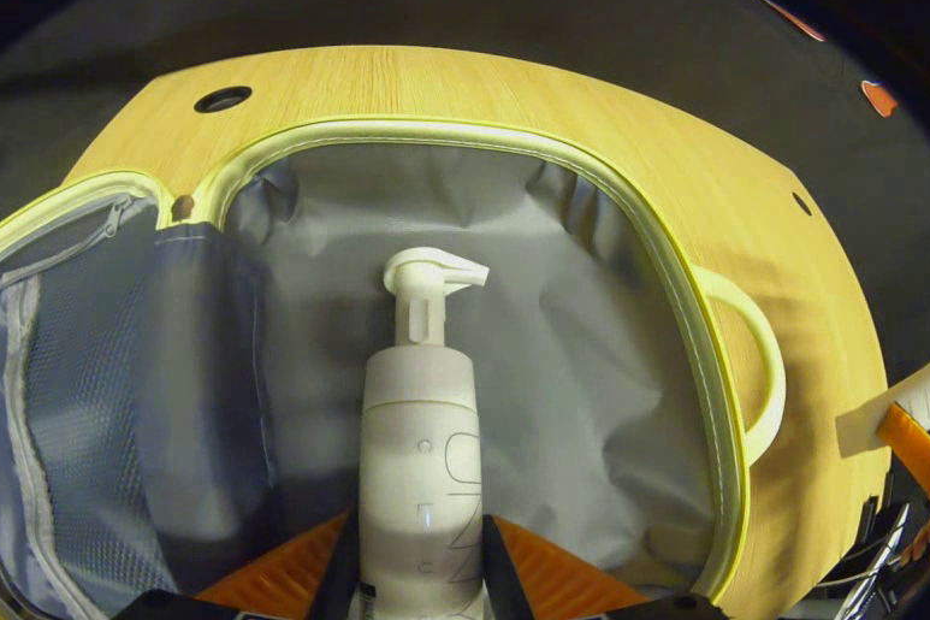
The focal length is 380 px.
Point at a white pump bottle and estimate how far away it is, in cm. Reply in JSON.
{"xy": [420, 446], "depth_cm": 12.7}
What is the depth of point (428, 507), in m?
0.12
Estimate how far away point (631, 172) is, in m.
0.29
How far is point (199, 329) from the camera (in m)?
0.12
